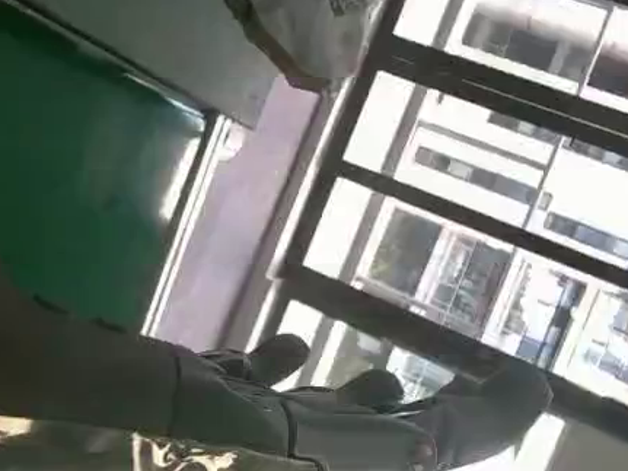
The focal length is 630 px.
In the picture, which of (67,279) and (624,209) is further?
(624,209)

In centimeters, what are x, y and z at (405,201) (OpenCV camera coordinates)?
(47.8, -17.4, 322.5)

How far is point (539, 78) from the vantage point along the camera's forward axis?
10.017 feet

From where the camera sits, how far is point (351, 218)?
3248 millimetres

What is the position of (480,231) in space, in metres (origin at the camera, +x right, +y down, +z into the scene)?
(0.834, -0.022, 3.094)

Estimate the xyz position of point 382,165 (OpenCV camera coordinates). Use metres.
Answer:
(0.360, -0.364, 3.252)

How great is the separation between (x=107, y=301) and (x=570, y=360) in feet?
8.59

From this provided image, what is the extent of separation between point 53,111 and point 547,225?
2.75 m

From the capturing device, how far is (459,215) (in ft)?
10.31

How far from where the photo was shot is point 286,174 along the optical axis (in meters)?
3.06

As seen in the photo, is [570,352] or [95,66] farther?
[570,352]

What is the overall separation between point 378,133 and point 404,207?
0.41 m

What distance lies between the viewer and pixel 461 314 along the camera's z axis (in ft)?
10.19

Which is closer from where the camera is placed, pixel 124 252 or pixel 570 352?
pixel 124 252

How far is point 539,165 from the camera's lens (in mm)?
3021

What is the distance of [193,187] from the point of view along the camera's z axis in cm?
87.4

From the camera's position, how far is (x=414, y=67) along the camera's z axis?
3239 millimetres

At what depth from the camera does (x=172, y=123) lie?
31.10 inches

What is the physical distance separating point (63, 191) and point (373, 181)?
2.69 meters

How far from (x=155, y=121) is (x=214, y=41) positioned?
0.407 feet

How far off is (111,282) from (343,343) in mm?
2480
